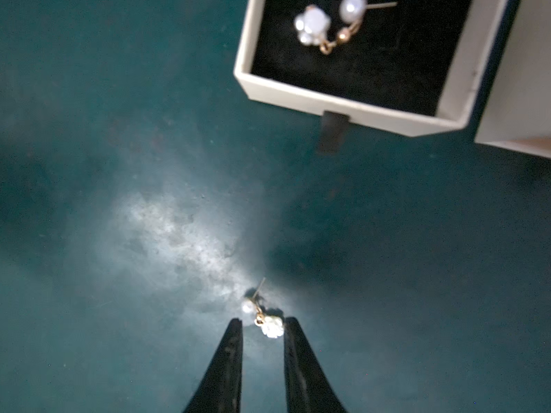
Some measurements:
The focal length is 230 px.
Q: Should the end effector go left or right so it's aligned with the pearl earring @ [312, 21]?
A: right
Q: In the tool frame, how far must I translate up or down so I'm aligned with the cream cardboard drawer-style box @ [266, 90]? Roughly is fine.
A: 8 cm up
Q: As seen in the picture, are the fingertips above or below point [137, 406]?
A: above
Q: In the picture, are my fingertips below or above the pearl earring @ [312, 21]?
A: below
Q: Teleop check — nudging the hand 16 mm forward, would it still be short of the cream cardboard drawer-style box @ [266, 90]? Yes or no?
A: yes
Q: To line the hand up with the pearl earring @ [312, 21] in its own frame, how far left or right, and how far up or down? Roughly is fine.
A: 2 cm right and 11 cm up
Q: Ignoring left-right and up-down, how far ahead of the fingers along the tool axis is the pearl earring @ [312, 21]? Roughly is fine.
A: about 4 cm
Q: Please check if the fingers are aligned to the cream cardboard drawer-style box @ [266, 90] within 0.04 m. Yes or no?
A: no
